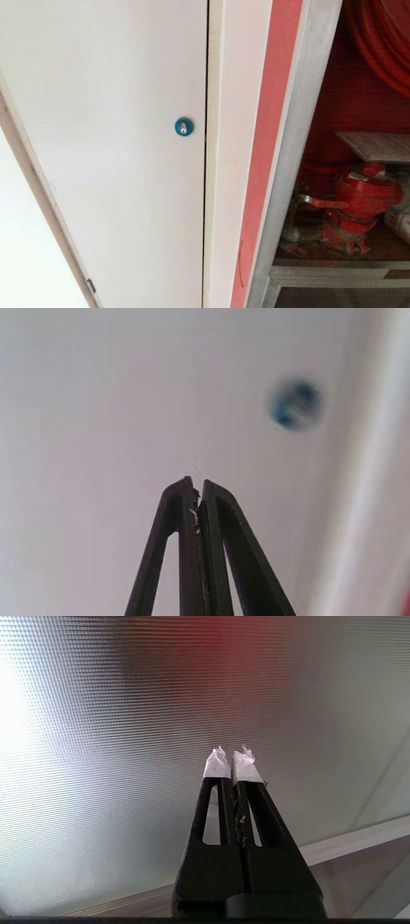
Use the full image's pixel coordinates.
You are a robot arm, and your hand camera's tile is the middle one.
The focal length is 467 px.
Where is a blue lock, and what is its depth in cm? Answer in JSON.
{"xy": [295, 404], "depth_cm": 49.0}
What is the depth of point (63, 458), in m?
0.480
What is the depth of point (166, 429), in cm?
48.3
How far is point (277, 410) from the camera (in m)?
0.491
